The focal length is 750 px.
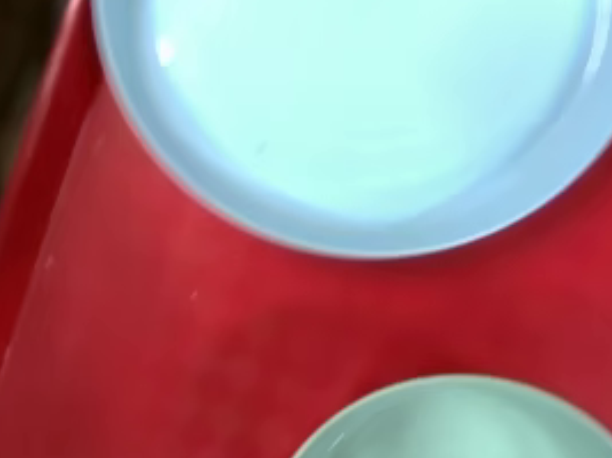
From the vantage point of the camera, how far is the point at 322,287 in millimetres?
264

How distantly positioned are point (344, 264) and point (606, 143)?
0.095 metres

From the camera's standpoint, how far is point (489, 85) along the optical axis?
0.257 meters

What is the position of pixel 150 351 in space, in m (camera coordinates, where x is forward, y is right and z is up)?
(0.266, -0.056, -0.043)

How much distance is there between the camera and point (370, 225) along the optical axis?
0.852 ft

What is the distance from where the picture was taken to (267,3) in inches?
10.14

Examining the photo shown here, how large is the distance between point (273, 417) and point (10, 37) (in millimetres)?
168

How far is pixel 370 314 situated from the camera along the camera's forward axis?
0.264 meters

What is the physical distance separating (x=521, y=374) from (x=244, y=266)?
0.335 feet

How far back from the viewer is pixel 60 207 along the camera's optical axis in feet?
0.869

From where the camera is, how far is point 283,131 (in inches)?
10.21

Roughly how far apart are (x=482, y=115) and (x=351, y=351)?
0.307 feet

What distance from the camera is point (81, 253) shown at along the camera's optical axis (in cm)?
26.5

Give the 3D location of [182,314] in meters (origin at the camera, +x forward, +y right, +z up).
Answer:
(0.266, -0.044, -0.030)

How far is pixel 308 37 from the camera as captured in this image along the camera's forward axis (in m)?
0.258

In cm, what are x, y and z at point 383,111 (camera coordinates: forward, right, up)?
(25.9, 2.7, 4.1)

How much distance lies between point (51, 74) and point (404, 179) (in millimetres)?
128

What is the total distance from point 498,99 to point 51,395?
0.189 m
